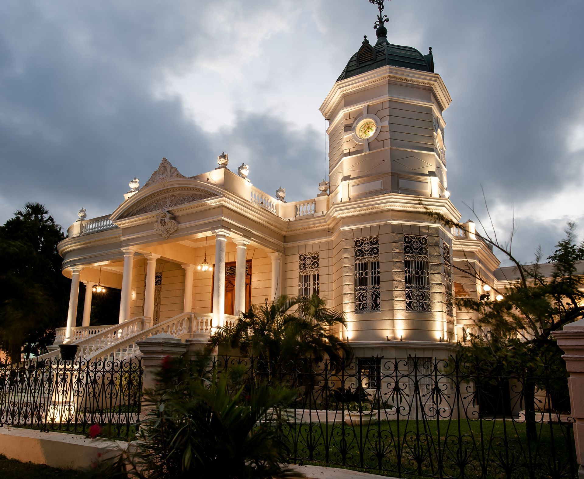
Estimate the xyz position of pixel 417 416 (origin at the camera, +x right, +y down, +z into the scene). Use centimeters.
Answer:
(132, 186, 537)

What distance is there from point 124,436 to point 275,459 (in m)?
4.42

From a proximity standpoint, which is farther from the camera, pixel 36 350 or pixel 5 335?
pixel 36 350

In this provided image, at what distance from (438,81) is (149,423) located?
51.0ft

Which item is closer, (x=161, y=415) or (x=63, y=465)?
(x=161, y=415)

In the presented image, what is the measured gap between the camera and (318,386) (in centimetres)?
1491

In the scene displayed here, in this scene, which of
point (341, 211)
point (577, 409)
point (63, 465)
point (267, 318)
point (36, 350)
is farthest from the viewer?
point (36, 350)

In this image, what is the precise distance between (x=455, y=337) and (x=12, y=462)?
1256cm

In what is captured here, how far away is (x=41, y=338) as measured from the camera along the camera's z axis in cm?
2800

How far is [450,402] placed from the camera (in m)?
14.5

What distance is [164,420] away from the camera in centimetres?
471

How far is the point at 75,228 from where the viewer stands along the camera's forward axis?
848 inches

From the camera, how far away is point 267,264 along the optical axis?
1872cm

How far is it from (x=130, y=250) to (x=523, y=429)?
13.3m

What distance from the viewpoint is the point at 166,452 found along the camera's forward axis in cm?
461

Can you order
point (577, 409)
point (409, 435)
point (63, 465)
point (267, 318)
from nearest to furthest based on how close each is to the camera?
1. point (577, 409)
2. point (63, 465)
3. point (409, 435)
4. point (267, 318)

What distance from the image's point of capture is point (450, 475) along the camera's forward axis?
5758mm

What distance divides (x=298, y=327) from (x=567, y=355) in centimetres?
864

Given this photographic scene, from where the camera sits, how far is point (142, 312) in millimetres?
20672

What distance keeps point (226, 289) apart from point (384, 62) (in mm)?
9997

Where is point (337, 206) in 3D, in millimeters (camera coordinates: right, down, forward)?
(1453, -1043, 16266)

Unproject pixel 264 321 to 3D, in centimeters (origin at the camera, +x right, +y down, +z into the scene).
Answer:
(-71, 214, 1330)

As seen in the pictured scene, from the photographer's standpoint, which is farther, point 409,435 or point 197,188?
point 197,188
